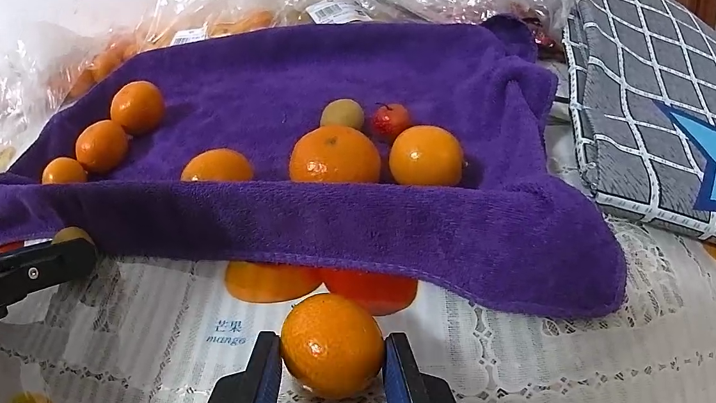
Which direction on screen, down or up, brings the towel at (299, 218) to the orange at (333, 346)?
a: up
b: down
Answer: b
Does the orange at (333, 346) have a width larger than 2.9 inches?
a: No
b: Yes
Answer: a
